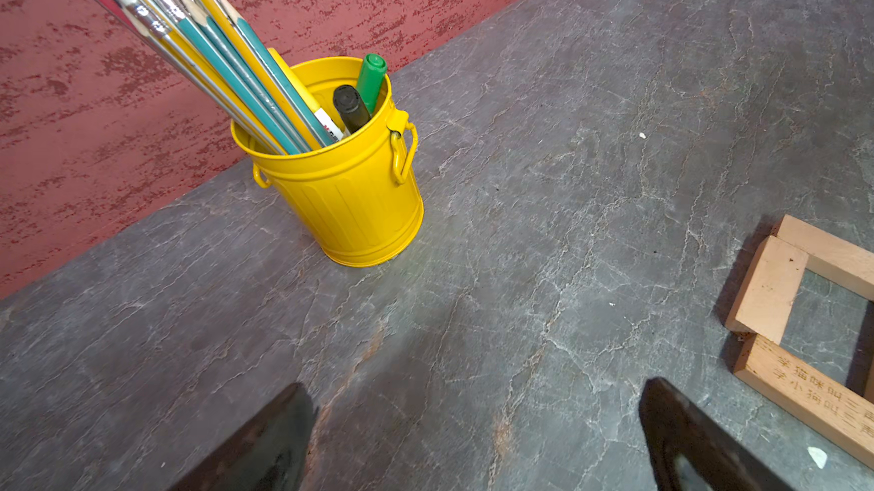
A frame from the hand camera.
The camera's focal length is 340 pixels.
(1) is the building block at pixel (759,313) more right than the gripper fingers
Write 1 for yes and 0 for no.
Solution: 1
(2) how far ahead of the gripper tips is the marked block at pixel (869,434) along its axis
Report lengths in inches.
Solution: 1.7 inches
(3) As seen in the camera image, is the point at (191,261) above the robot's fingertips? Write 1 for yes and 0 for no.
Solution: 1
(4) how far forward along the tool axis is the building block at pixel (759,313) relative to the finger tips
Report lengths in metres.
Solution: 0.099 metres
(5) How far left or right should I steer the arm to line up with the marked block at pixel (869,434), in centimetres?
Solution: 20.3 centimetres right
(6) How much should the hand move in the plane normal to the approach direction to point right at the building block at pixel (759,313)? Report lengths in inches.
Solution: 7.0 inches right, 2.6 inches down
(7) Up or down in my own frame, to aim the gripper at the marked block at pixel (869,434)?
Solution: down
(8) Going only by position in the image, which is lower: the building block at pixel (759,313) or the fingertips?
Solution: the fingertips
